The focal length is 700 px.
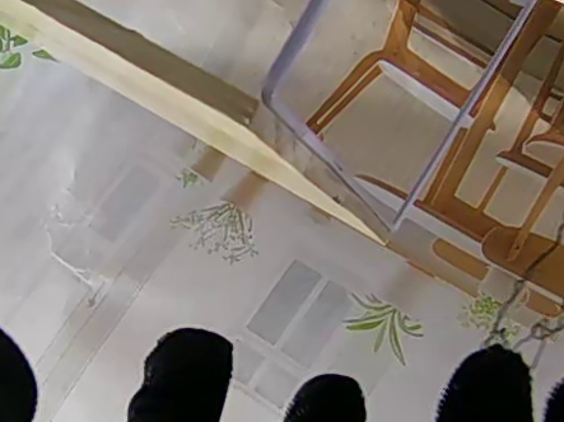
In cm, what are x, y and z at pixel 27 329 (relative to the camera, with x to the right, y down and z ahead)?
(-28.2, 13.2, 74.6)

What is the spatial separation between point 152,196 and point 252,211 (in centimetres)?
11.7

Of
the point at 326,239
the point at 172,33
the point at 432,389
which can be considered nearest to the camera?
the point at 432,389

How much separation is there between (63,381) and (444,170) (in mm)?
476

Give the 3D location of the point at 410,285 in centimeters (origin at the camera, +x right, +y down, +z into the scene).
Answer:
(13.4, 8.0, 73.6)

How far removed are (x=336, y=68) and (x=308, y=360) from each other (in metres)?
0.337

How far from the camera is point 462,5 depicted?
80.6 cm

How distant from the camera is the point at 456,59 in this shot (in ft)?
2.595

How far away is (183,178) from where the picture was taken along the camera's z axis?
0.799 m

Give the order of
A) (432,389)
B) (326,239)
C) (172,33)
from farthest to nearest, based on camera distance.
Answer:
(172,33) > (326,239) > (432,389)

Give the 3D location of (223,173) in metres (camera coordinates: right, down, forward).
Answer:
(-0.069, -0.042, 0.803)

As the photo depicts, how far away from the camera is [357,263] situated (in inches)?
29.36

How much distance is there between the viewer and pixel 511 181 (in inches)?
30.36

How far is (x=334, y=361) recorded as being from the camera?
698 mm

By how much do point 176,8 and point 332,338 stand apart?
1.424ft

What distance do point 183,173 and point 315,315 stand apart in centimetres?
22.7

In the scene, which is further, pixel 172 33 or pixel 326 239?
pixel 172 33

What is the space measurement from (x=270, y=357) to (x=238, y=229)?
149 mm

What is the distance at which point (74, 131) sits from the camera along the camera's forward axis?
0.831m

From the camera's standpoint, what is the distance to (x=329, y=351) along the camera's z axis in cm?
70.4

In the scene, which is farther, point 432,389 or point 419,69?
point 419,69

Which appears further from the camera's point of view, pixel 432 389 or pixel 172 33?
pixel 172 33

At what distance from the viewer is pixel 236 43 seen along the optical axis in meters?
0.833
